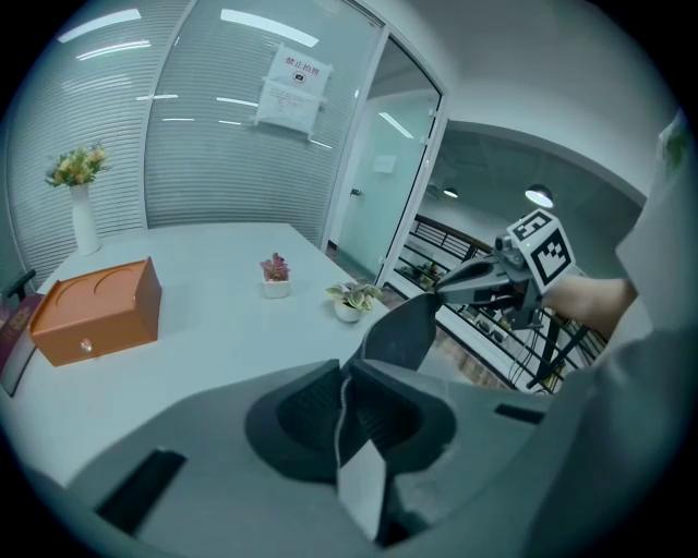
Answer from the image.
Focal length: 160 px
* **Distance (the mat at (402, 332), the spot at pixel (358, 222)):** 219 cm
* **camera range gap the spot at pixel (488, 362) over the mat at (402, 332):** 105 cm
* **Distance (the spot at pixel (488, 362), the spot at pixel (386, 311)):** 170 cm
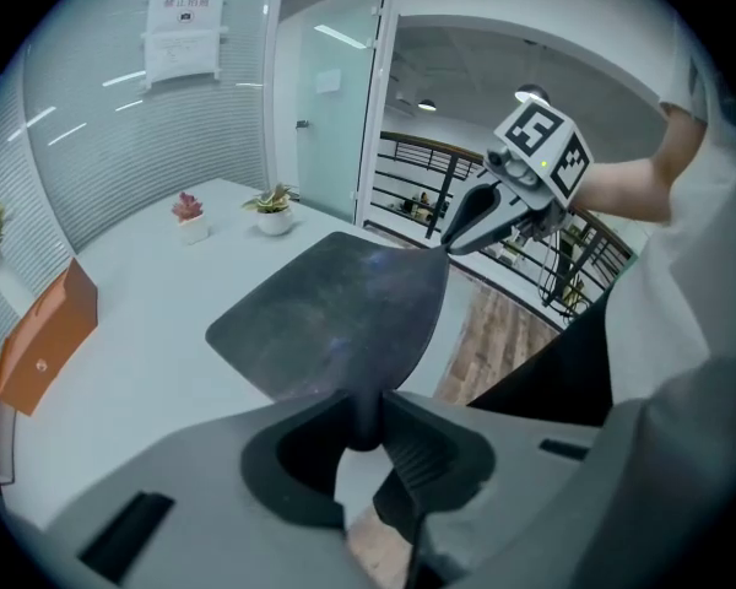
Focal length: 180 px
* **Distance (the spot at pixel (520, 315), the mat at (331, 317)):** 175 cm
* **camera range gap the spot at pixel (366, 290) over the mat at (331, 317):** 3 cm
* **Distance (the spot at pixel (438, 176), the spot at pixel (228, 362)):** 385 cm
